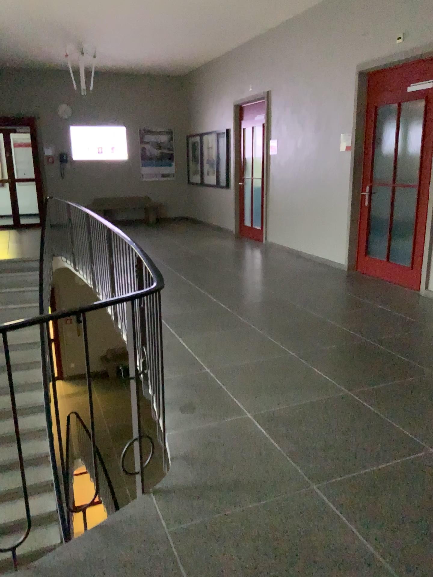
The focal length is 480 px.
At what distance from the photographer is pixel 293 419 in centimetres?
270

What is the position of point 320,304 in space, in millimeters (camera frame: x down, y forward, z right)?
(218, 4723, 1029)

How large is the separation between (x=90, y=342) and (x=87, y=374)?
5.1 inches

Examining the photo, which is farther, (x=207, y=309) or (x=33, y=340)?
(x=207, y=309)

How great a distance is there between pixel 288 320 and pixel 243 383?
4.25 ft

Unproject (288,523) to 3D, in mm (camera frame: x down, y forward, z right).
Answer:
(970, 1935, 294)

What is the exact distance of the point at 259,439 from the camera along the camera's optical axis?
252cm

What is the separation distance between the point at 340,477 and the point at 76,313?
1409mm

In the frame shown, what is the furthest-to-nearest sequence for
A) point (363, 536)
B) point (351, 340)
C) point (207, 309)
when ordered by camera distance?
point (207, 309), point (351, 340), point (363, 536)

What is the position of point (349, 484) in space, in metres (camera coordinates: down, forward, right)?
(0.91, 2.15, 0.60)

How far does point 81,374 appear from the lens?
180 cm

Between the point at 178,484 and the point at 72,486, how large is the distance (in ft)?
1.66

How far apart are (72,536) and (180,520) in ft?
1.39

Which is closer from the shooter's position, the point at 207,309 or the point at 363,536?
the point at 363,536

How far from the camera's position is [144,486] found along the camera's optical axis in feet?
6.98

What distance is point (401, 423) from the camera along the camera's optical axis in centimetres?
263

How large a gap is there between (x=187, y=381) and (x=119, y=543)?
1433 mm

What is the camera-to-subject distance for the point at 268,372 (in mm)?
3316

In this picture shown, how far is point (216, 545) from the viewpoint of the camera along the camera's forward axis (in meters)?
1.83

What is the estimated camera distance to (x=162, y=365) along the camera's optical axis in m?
3.31

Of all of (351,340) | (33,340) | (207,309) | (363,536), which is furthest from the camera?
(207,309)

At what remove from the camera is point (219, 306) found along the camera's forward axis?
15.6ft
